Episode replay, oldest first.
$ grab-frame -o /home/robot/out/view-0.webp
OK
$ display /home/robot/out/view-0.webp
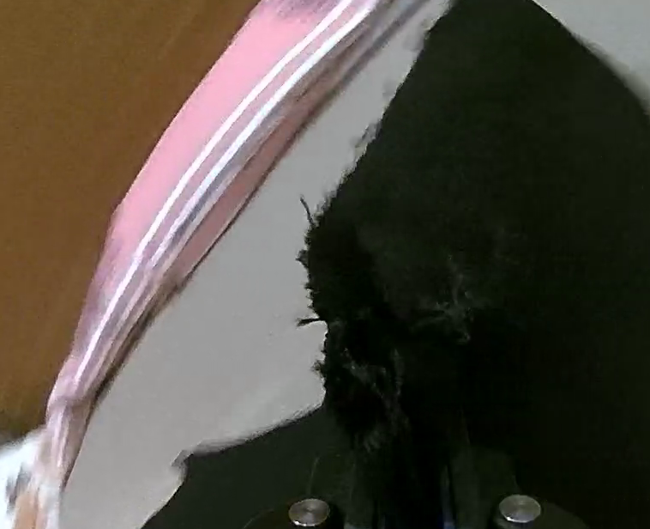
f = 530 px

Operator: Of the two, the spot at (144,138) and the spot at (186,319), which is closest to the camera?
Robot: The spot at (186,319)
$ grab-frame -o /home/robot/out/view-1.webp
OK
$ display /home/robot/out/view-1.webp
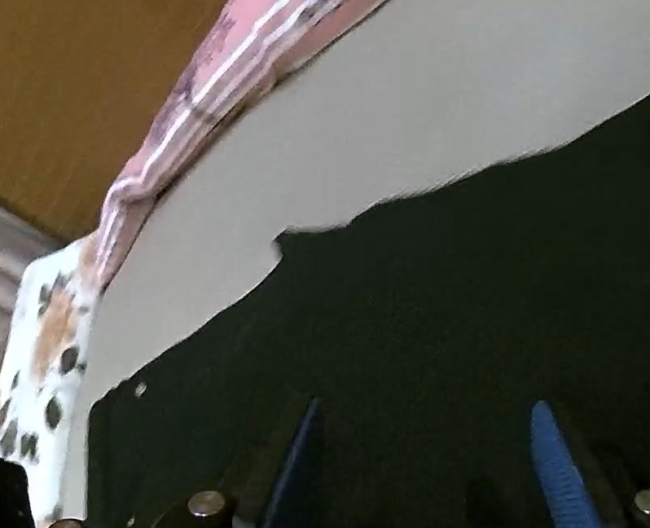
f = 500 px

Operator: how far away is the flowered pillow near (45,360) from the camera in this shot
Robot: 80.2 cm
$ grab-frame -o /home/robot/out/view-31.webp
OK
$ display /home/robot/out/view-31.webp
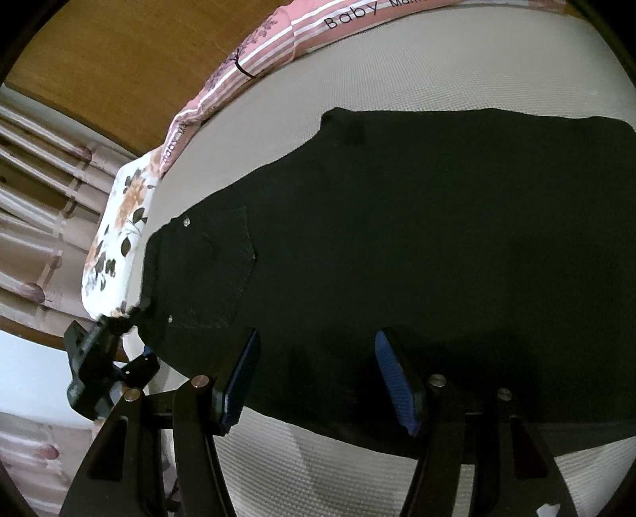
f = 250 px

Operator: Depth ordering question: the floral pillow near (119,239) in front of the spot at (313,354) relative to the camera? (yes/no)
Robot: No
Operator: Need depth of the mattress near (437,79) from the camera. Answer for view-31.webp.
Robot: 15.8 cm
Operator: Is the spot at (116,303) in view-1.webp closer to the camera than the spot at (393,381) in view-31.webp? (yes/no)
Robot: No
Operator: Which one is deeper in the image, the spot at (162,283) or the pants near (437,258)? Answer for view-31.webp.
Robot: The spot at (162,283)
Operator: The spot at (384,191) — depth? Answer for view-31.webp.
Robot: 14.4 cm
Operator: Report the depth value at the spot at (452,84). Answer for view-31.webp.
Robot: 14.7 cm
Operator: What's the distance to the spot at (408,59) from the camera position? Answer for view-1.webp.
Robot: 36.5 cm
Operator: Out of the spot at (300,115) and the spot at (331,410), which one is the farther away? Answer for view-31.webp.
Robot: The spot at (300,115)
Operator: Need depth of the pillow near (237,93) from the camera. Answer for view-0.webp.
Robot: 51.3 cm
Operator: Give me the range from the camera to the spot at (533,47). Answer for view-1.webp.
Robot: 26.1 cm
